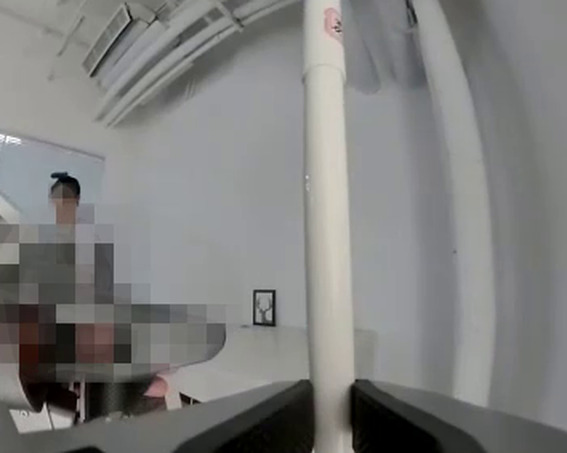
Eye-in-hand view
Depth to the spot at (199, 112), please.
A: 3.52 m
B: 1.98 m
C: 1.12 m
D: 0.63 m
B

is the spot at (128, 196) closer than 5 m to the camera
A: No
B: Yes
B

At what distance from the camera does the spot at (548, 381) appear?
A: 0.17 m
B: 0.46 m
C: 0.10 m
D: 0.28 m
D

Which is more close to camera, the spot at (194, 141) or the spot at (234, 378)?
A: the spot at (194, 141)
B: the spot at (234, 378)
B

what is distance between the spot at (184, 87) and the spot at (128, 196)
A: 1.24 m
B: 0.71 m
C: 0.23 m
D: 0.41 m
A

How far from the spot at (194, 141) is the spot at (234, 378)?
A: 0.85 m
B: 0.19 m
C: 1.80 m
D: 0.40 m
C

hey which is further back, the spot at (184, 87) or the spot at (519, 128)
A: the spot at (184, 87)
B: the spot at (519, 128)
A

